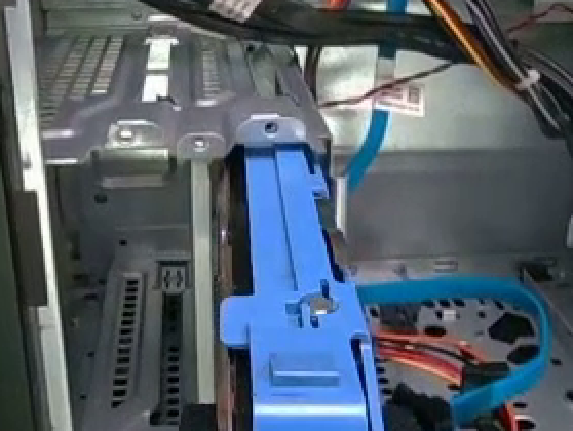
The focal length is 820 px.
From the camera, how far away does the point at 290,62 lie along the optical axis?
0.928ft

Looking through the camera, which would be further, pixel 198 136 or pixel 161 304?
pixel 161 304

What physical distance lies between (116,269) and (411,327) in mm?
137

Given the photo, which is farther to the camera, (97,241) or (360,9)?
(97,241)

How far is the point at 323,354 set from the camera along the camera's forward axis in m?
0.140

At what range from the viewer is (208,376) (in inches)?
9.31

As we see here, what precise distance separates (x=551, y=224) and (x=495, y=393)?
219 mm

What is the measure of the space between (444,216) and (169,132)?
22.7 centimetres

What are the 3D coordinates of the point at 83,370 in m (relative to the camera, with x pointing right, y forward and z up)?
(-0.078, 0.315, -0.059)

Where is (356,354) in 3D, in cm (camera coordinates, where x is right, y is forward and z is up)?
(1.2, 14.3, -2.3)

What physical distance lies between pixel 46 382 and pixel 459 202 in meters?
0.243

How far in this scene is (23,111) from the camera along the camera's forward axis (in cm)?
18.4

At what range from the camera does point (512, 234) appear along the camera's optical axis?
1.360 ft

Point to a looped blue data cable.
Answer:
(539, 333)

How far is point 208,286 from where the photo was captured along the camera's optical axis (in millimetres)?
226

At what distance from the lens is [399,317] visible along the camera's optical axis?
0.375 metres

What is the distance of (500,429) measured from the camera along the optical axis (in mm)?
240

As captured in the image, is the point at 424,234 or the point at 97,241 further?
the point at 424,234
